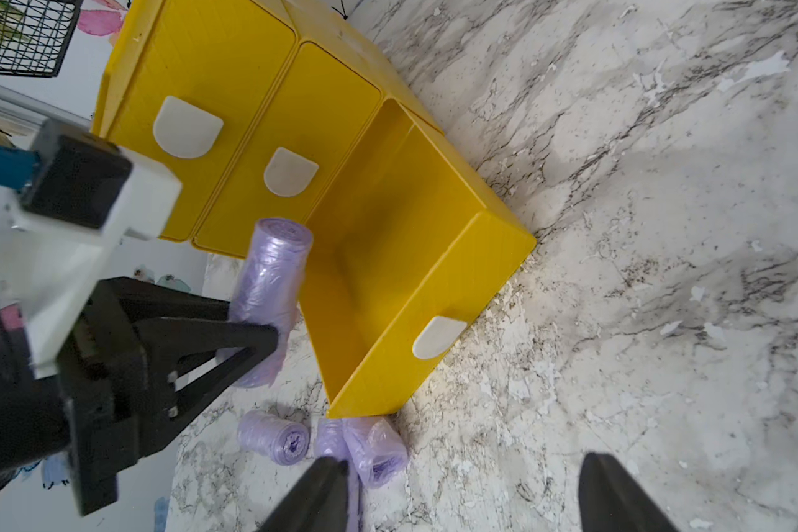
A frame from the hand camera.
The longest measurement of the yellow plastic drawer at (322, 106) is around 7.1 in.
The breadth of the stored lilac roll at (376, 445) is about 1.5 in.
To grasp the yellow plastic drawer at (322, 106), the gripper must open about 2.7 in.
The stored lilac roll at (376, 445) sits 12.0 in from the camera.
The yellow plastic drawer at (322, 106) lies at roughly 12.4 in from the camera.
